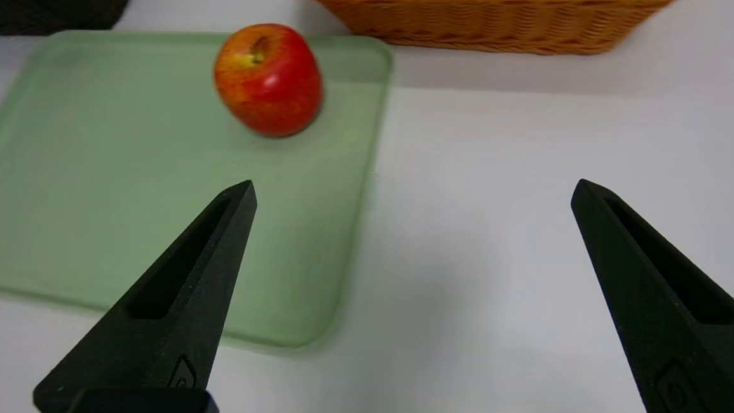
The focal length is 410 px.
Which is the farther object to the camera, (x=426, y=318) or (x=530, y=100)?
(x=530, y=100)

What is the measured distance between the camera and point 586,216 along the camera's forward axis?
0.108 m

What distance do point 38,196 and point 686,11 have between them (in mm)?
571

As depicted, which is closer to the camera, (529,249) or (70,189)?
(529,249)

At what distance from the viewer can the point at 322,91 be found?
0.358 meters

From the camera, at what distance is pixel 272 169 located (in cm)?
33.5

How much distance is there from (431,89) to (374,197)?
0.107 metres

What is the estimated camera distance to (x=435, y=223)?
293mm

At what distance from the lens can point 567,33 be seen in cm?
30.5

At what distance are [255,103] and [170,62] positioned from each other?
17.5cm

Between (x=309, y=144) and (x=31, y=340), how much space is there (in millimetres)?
255

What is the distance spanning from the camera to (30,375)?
299mm

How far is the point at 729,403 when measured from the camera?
0.060 meters

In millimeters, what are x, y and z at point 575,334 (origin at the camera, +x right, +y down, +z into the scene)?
(128, 79, 248)

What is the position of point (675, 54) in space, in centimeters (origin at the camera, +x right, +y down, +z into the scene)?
(24.2, -11.9, 31.6)

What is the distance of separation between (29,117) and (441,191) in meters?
0.406

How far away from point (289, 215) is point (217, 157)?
8.9cm

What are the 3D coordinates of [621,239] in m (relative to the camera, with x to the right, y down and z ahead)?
(0.057, 0.007, 0.091)

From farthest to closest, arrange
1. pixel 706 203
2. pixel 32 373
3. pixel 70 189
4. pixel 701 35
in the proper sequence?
1. pixel 70 189
2. pixel 701 35
3. pixel 32 373
4. pixel 706 203

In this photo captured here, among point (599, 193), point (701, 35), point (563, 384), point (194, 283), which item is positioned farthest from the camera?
point (701, 35)

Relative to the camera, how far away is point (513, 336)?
0.832 ft

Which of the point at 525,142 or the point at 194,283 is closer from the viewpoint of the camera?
the point at 194,283

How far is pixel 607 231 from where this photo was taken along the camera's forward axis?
9.7 cm
